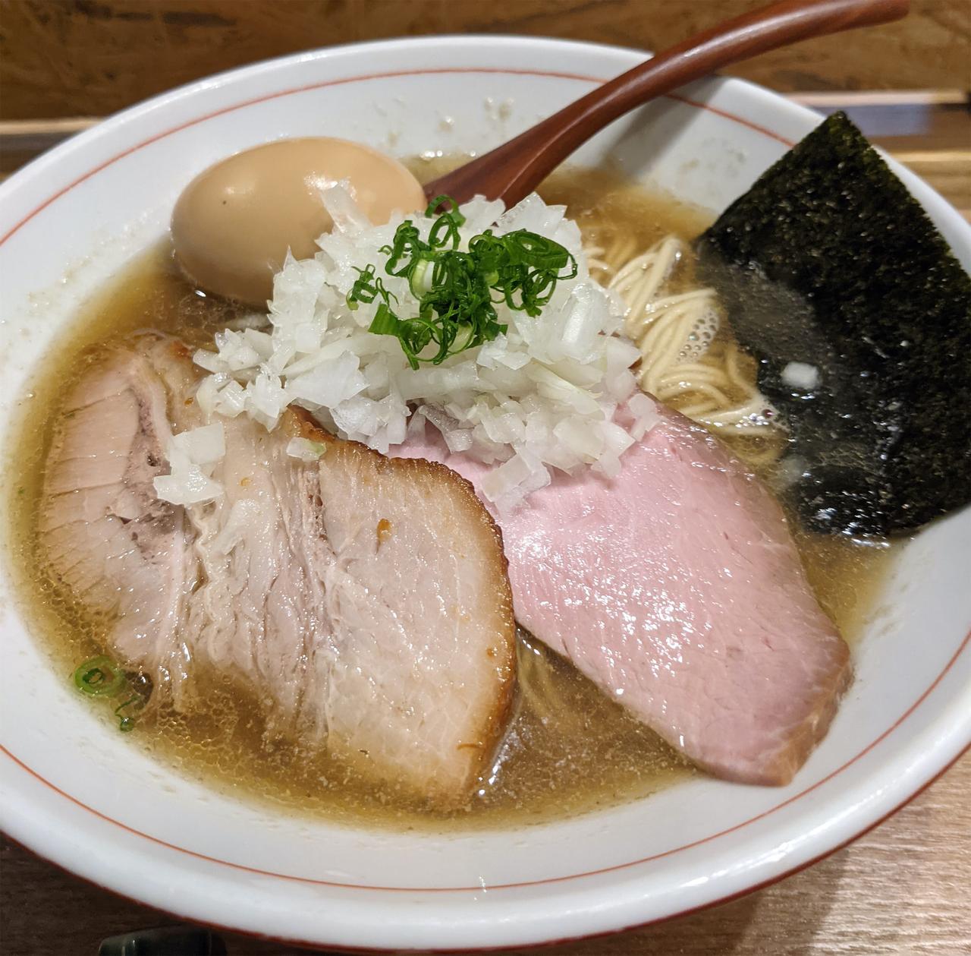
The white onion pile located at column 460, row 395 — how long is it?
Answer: 3.4 inches
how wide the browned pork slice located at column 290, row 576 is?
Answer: 2.3 inches
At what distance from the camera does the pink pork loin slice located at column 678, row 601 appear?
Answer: 8.7 inches
